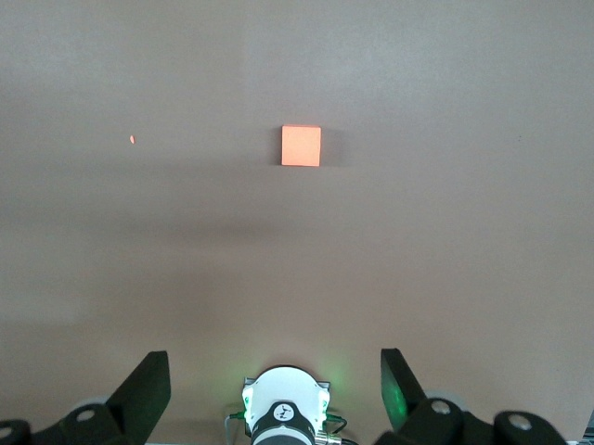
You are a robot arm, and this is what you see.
<question>The point at column 359, row 217 vs the point at column 450, row 398, which is nearer the lens?</question>
<answer>the point at column 359, row 217</answer>
<question>Where along the depth axis is the point at column 502, row 260, counting from the camera?</question>
<answer>68 cm</answer>
<question>dist the point at column 374, row 380 to the point at column 406, row 405?</question>
<answer>73 cm</answer>
<question>Estimate the distance from the camera to the point at column 400, row 286.</question>
<answer>70 cm</answer>
